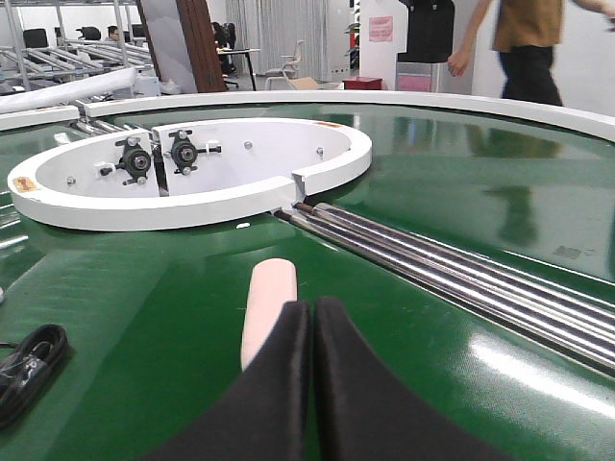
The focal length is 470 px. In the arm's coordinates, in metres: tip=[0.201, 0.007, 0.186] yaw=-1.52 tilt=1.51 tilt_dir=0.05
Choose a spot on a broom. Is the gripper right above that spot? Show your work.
Broom: at (267, 297)
Where the gripper would land: (309, 334)
Offset right in the image ≈ -0.031 m
Offset up in the image ≈ 0.208 m
Image right, in the arm's axes = (cos(yaw), sin(yaw)) = (cos(-1.52), sin(-1.52)) = (0.051, -0.999)
Image up, in the arm's axes = (-sin(yaw), cos(yaw)) = (0.999, 0.051)
Move = offset right · image right + offset up · image up = -0.031 · (0.051, -0.999) + 0.208 · (0.999, 0.051) = (0.206, 0.042) m
Target = tip + move = (0.201, 0.007) + (0.206, 0.042) = (0.407, 0.049) m
Distance to move = √(0.206² + 0.042²) = 0.210 m
Lined up (within 0.02 m)? 0.210 ≥ 0.02, so no
